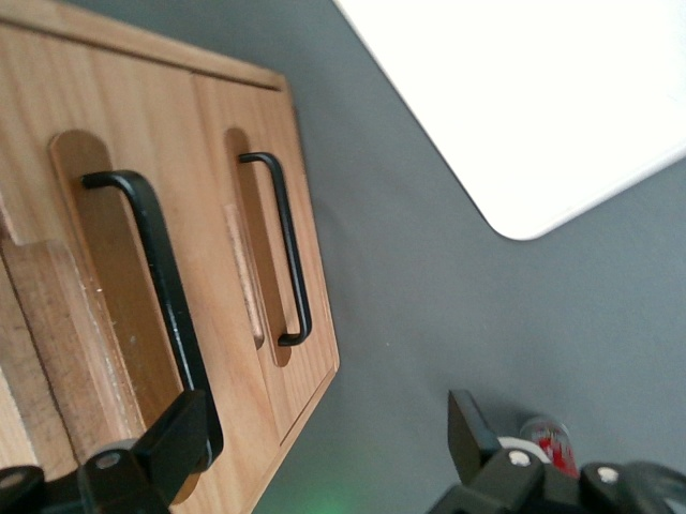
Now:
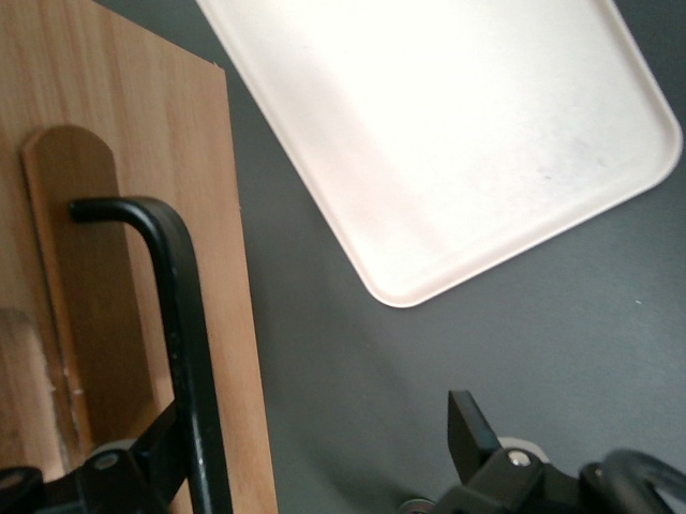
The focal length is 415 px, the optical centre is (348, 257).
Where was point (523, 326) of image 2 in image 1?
[645, 249]
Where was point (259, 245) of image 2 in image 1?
[381, 194]
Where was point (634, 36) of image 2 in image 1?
out of view
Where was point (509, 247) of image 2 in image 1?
[632, 174]
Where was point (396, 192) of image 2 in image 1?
[516, 131]
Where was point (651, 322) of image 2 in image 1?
out of view
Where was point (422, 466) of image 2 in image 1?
[542, 387]
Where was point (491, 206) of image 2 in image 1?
[613, 135]
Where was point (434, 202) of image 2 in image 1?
[555, 138]
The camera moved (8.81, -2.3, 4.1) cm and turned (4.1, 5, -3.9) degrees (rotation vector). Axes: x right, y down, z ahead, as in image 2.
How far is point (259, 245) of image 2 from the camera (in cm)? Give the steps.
Same point in image 1: (381, 194)
Lens distortion: small
Corrected for the turn = (381, 194) rotated by (-4.1, -5, 3.9) degrees = (348, 225)
Shift in x = 348 - 259 = 89 px
Pixels from centre = 348 - 348 = 0 px
Depth = (focal length × move right - pixels from centre × move ahead) / shift = (415 × 8.81 - 0 × 4.1) / 89 = (3656.15 - 0) / 89 = 3656.15 / 89 = 41.1 cm
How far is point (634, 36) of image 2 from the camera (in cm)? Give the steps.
Same point in image 1: out of view, so can't triangulate
Estimated depth ≈ 30.0 cm
